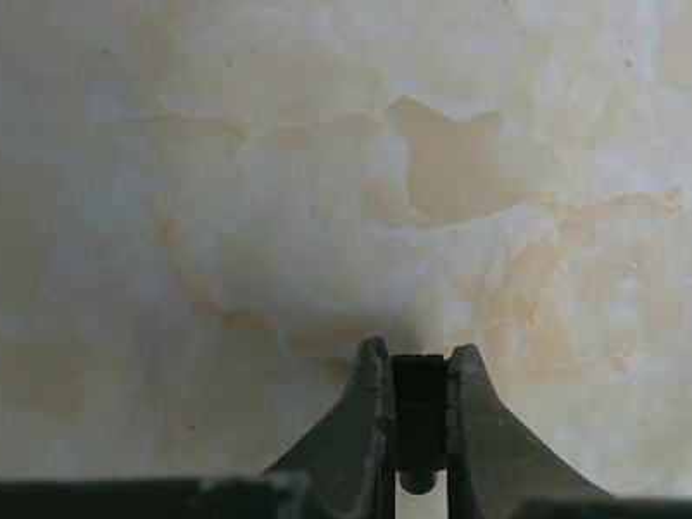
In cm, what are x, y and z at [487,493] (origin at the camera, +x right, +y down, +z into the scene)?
(1.5, 2.5, 6.9)

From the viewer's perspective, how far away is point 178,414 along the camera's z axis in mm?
137

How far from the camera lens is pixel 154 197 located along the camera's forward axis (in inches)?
5.25

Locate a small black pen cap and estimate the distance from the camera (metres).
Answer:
(416, 416), 0.124 metres

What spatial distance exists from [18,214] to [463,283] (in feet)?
0.312

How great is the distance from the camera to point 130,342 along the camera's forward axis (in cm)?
13.3

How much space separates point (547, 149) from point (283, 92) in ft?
0.235

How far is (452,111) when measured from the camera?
159 millimetres

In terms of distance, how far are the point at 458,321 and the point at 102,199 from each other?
0.274ft

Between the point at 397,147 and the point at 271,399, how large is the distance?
0.204ft

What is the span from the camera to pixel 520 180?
0.169 meters

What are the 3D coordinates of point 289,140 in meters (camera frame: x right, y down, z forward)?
(-0.012, -0.025, 0.143)

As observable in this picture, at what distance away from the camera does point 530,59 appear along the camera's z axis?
0.551 ft

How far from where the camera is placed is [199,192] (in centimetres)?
13.7

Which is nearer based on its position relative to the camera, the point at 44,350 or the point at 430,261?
the point at 44,350

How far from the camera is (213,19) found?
0.136 m

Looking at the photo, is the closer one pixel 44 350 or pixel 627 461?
pixel 44 350

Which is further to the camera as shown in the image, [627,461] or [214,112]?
[627,461]
